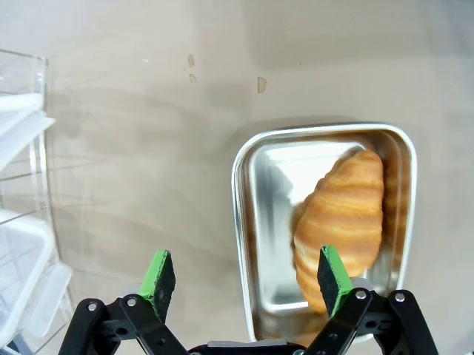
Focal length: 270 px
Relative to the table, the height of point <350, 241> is 0.043 metres.
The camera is 0.212 metres above the table.
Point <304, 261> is 0.031 metres above the table.
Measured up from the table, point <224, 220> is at 0.000 metres.
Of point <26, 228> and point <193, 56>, point <26, 228> is higher.
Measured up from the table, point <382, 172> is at 0.024 metres.
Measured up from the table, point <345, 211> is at 0.035 metres.
